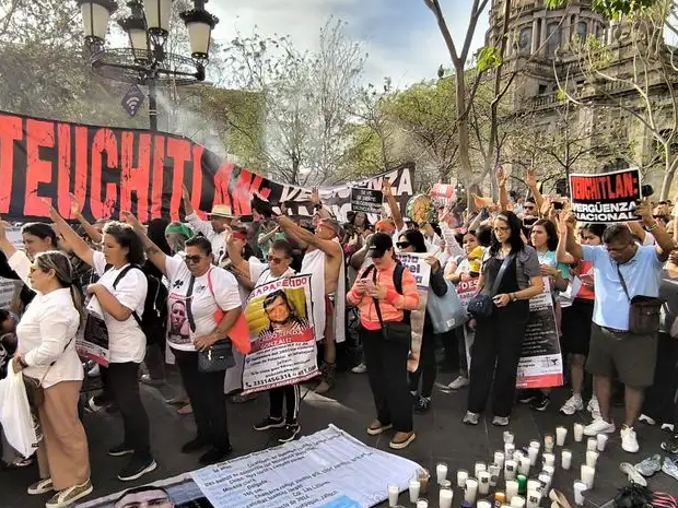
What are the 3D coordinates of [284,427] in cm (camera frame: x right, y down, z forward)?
(-56, 178, 474)

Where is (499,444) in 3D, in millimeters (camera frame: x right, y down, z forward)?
(1553, 1862, 4568)

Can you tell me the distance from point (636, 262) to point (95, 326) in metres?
4.75

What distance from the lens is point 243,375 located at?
4.71 m

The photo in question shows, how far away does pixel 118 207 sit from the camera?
16.3 feet

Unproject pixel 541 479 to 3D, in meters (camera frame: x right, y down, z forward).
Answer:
(1.61, 1.80, 3.71)

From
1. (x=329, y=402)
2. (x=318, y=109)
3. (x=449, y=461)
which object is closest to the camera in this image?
(x=449, y=461)

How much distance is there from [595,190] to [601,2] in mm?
4985

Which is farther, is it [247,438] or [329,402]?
[329,402]

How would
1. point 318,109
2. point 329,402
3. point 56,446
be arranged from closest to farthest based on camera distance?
point 56,446 → point 329,402 → point 318,109

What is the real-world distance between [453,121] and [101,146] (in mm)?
22301

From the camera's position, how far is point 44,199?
452cm

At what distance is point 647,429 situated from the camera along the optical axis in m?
4.87

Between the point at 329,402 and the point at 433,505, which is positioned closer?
the point at 433,505

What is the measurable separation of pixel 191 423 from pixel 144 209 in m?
2.34

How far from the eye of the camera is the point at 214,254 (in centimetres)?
581

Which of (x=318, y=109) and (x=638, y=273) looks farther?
(x=318, y=109)

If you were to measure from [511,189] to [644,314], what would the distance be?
29402mm

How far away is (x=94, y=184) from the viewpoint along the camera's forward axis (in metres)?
4.83

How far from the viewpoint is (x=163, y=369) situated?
6131 mm

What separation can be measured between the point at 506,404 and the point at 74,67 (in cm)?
1696

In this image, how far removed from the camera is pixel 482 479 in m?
3.63

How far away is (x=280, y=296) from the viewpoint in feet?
15.1
